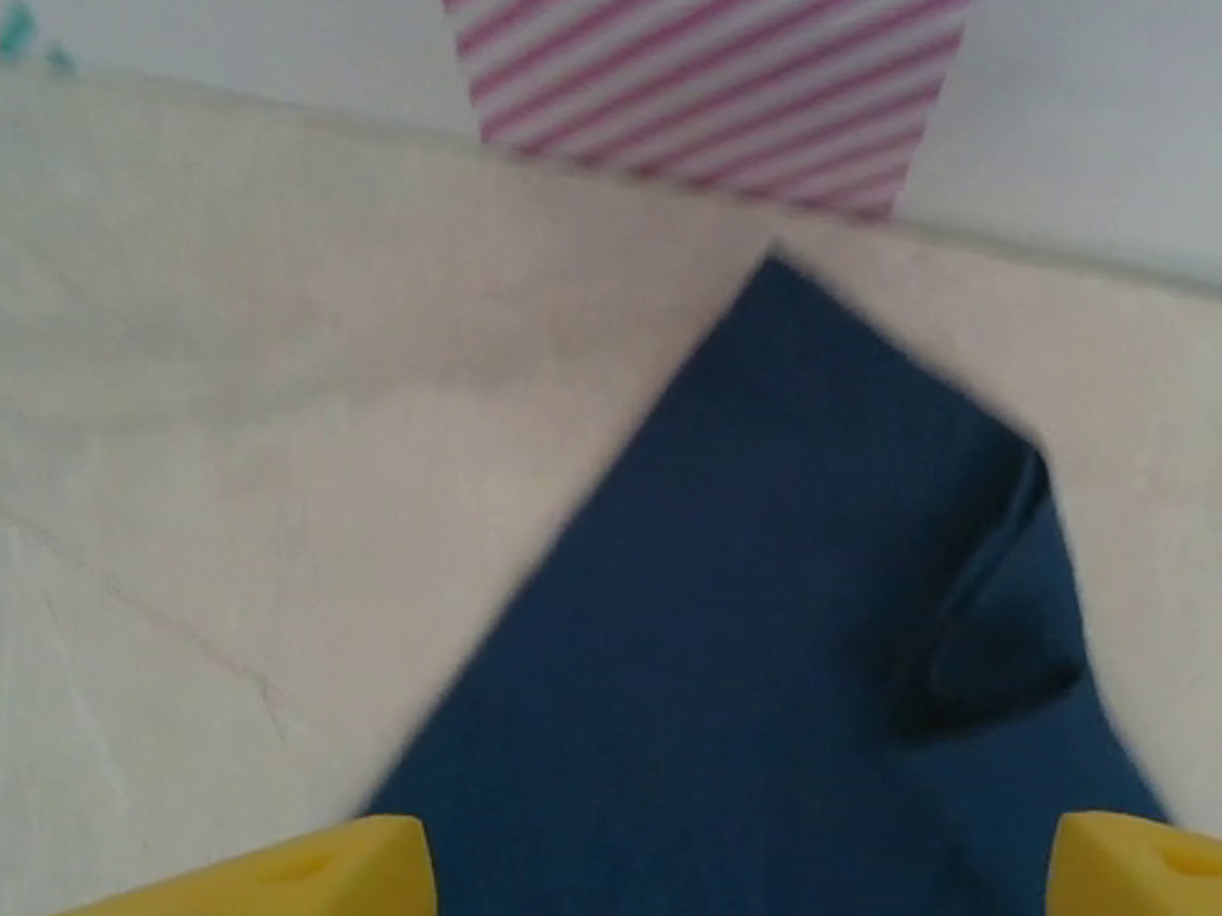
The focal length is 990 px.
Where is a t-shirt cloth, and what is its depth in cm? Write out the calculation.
Pixel: (749, 774)
Endpoints: (457, 677), (1090, 677)
Size in the image = 1090 - 457 = 633 px
Actual size ~ 11.9 cm
Distance = focal length * actual size / size in the image = 990 * 11.9 / 633 = 18.6 cm
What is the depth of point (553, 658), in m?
0.18
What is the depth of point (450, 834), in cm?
17.5
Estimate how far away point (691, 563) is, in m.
0.19
